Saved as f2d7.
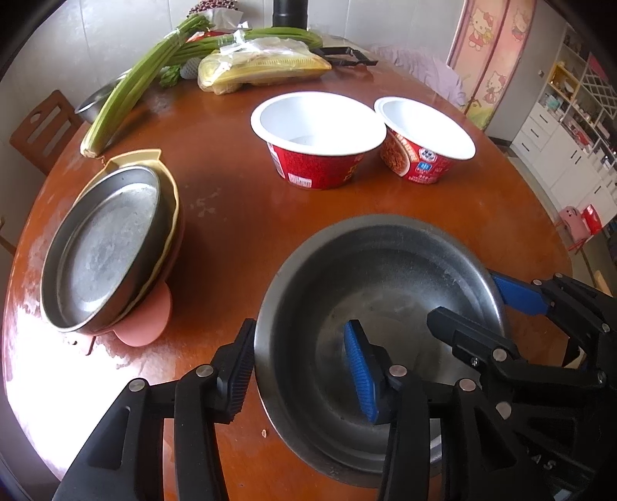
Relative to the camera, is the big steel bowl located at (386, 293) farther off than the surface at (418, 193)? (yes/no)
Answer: no
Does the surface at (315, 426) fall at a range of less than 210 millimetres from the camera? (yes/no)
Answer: yes
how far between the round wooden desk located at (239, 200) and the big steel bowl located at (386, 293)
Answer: I'd say 134 millimetres.
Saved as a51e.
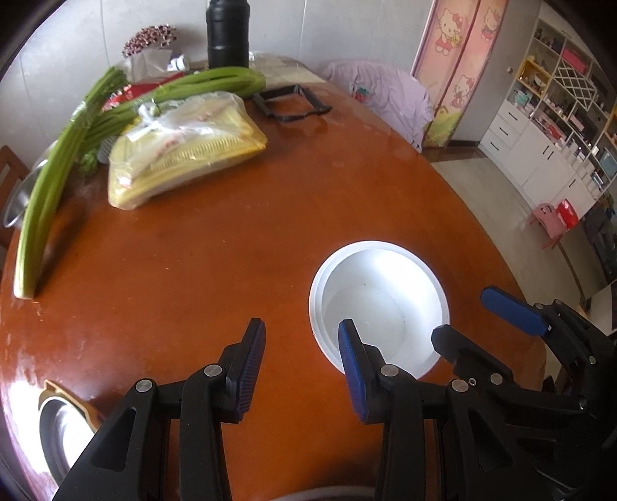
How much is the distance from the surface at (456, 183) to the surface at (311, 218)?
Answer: My estimate is 1910 millimetres.
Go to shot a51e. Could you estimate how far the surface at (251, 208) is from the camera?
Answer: Depth: 253 millimetres.
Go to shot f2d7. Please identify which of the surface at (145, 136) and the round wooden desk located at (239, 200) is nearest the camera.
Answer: That's the round wooden desk located at (239, 200).
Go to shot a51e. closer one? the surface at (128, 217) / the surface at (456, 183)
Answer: That would be the surface at (128, 217).
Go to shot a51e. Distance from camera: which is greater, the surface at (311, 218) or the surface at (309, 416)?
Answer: The surface at (311, 218) is more distant.
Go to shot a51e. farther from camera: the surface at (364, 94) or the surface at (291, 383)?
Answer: The surface at (364, 94) is further away.
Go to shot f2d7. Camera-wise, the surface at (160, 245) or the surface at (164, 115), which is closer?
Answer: the surface at (160, 245)
